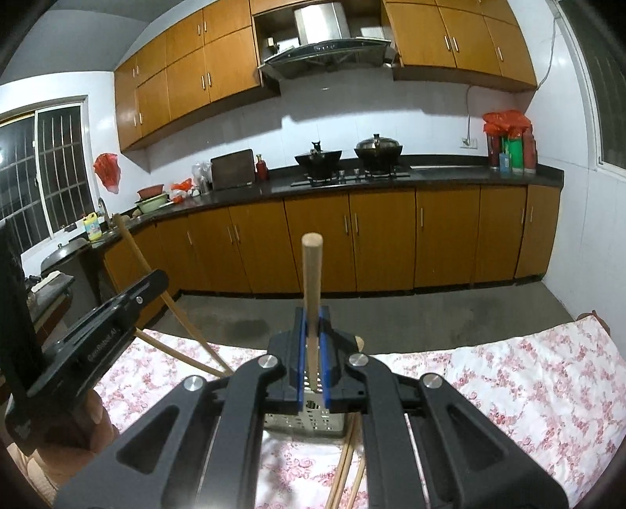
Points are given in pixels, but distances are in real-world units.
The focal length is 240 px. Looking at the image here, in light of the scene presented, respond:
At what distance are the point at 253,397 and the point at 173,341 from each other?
561mm

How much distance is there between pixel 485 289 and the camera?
136.5 cm

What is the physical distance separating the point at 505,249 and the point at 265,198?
1591mm

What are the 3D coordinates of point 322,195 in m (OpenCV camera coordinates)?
(0.064, -0.339, 1.325)

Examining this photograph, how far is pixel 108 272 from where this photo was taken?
1199mm

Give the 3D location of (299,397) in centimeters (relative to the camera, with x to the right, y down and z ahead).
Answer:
(-0.4, 4.5, 6.6)

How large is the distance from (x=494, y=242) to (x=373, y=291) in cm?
89.8

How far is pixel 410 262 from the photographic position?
4.598 ft

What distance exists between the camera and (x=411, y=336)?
1189 mm

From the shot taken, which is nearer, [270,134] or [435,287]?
[435,287]

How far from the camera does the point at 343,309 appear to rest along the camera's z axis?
1.513 metres

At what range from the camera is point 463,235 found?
1240 millimetres

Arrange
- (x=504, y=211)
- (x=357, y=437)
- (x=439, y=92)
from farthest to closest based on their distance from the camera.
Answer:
1. (x=439, y=92)
2. (x=504, y=211)
3. (x=357, y=437)

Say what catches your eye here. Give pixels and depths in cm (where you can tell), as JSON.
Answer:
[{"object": "concrete floor", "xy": [391, 309], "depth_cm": 142.5}, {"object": "floral cloth", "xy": [528, 376]}]

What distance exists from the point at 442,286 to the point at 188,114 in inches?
88.33

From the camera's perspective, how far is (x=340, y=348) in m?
0.089

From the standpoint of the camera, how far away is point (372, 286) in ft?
5.026

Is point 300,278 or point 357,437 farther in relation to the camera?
point 300,278
